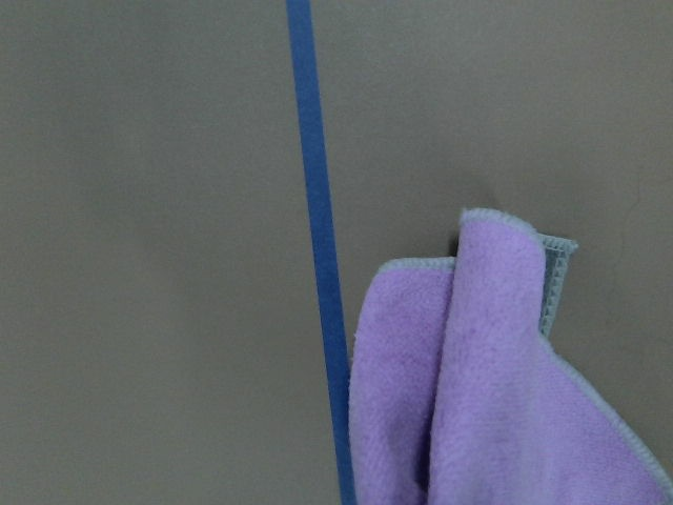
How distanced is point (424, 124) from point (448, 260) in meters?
0.058

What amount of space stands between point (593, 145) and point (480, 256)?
0.082m

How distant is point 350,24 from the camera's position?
0.660ft

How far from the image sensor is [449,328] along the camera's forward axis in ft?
0.528

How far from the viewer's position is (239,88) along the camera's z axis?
0.668 feet

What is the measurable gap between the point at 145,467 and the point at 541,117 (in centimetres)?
22.8

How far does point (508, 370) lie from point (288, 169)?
0.117m

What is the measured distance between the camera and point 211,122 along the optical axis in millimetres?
205

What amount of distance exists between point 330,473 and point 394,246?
104 mm

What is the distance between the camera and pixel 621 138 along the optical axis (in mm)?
203

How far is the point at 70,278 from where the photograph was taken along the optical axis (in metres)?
0.210

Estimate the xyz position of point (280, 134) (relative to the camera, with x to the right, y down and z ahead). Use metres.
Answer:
(-0.024, -0.049, 0.205)

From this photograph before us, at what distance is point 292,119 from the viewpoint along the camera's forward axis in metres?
0.204

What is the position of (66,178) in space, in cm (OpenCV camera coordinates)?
(-11.6, -3.1, 20.7)

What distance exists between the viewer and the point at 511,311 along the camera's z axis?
0.154 meters

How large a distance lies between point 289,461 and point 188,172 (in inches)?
5.24

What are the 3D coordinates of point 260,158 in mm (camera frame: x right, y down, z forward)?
(-33, -39, 205)

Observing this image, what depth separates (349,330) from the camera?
0.210 metres
